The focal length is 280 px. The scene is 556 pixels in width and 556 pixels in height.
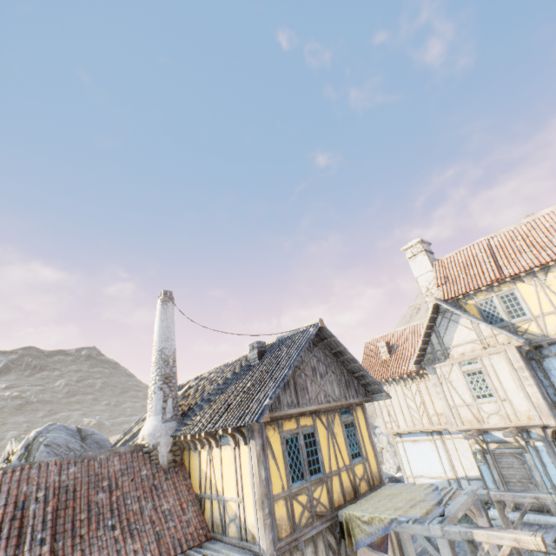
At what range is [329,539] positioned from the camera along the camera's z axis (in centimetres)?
800

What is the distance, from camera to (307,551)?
7430 millimetres

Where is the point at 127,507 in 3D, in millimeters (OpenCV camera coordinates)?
(-4558, 6948, 8406)

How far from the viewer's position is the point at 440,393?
13938 mm

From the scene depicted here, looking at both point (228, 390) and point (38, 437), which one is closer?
point (228, 390)

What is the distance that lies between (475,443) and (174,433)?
1317 centimetres

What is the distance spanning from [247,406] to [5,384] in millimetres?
101163

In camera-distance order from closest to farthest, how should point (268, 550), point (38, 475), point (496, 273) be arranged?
point (268, 550) < point (38, 475) < point (496, 273)

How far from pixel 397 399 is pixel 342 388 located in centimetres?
818

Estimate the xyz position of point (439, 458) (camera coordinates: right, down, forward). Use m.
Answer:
(8.74, 9.77, 15.07)

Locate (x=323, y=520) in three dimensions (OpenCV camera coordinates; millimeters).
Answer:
(1321, 7035, 8055)

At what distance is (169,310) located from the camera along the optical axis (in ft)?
42.9

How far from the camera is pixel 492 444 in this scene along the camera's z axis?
1211cm

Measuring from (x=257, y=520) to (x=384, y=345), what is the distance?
45.8 feet

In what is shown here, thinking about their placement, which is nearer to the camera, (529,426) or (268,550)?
(268,550)

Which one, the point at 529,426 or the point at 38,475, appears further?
the point at 529,426

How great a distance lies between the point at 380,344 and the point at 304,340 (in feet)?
36.5

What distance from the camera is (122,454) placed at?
973 cm

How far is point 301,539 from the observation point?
742 centimetres

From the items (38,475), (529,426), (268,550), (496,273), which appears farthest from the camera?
(496,273)

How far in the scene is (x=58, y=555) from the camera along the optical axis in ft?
22.5

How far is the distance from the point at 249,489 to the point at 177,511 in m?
3.08

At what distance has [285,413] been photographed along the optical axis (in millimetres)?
8477
